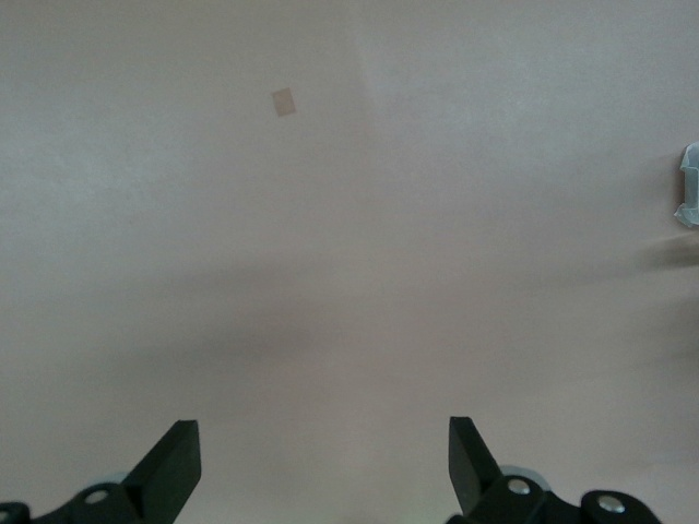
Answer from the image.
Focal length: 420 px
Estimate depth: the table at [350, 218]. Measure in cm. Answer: 53.8 cm.
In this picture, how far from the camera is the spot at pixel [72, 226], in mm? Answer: 545 mm.
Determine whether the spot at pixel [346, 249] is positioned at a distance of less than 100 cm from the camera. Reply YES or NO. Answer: YES.
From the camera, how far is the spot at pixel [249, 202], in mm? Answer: 536 mm.
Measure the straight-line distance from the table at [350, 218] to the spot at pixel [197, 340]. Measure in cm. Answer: 26.6 cm.
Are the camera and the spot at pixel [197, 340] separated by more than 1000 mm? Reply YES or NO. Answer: NO.
